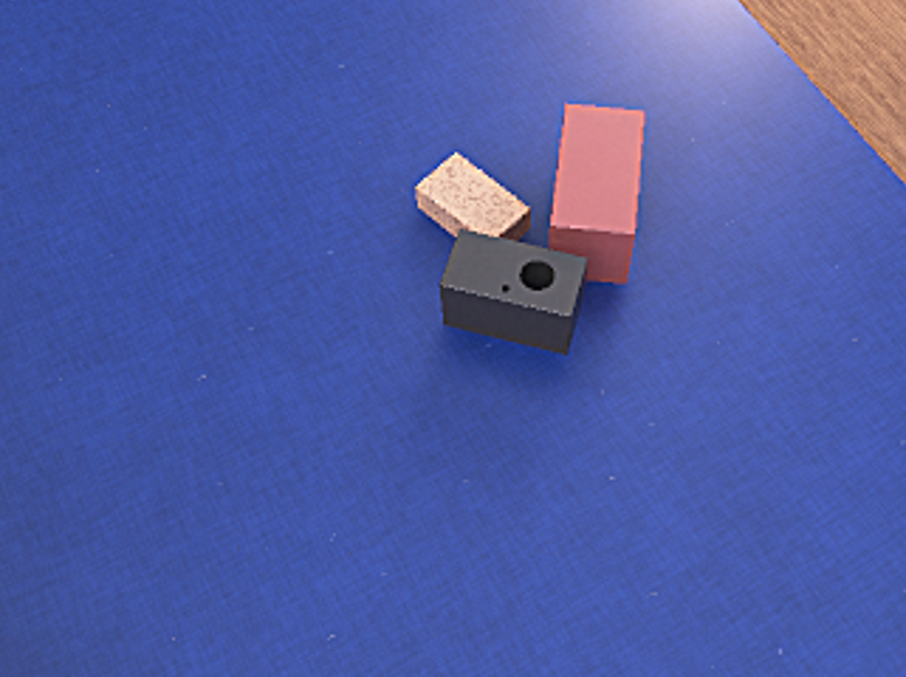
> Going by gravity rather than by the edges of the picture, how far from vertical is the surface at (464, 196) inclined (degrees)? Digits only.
90
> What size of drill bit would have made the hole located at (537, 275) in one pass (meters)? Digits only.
0.024
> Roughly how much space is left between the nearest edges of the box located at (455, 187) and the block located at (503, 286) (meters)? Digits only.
0.010
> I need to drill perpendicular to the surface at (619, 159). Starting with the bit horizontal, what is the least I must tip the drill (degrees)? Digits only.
90
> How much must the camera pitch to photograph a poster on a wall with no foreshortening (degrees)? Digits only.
62
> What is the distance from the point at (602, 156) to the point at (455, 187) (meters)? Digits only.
0.116
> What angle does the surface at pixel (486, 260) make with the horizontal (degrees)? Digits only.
0
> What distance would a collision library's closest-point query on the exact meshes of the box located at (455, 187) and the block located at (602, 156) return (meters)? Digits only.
0.018
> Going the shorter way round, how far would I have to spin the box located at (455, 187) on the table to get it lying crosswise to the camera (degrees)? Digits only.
44
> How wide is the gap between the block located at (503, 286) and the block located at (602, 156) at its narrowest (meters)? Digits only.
0.012
